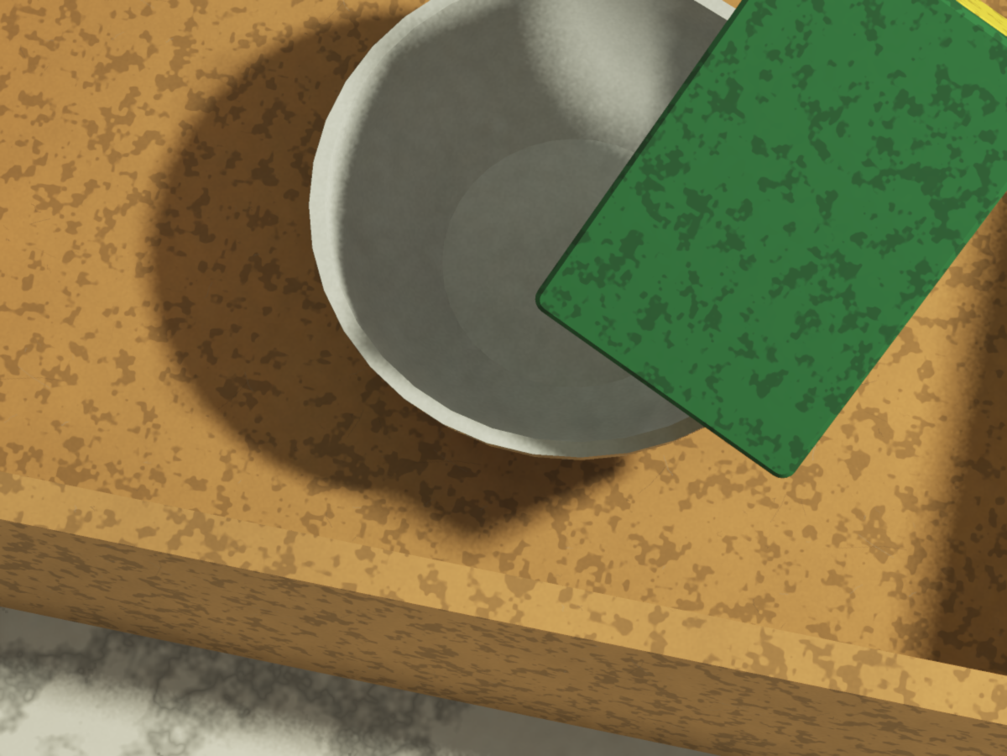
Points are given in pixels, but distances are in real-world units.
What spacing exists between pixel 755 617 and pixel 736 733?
0.03 metres

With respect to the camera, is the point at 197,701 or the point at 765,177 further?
the point at 197,701

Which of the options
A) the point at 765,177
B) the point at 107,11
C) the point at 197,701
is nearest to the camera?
the point at 765,177

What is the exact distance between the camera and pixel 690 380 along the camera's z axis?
0.51 m

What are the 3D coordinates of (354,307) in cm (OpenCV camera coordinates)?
(-2.9, -1.3, 55.3)

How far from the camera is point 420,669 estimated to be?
0.54 metres

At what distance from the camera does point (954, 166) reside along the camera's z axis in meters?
0.49

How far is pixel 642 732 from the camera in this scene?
0.55 m

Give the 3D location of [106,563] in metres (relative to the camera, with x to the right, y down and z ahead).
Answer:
(-0.071, 0.033, 0.514)

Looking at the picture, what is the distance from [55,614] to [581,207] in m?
0.13

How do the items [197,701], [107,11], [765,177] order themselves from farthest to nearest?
[107,11] → [197,701] → [765,177]

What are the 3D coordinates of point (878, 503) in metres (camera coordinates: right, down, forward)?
(0.075, 0.025, 0.572)

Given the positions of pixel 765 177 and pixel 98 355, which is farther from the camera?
pixel 98 355

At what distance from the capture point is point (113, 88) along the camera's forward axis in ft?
1.98

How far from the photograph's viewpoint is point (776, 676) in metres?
0.49

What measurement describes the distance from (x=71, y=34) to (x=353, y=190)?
80 millimetres

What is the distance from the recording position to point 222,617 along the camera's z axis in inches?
21.12

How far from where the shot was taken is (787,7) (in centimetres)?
49.0

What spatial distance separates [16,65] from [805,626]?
0.664 ft

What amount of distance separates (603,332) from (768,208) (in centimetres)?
3.7

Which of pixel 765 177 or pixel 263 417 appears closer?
pixel 765 177

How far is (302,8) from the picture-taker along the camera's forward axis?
608 mm

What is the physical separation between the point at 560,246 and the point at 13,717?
0.474 feet
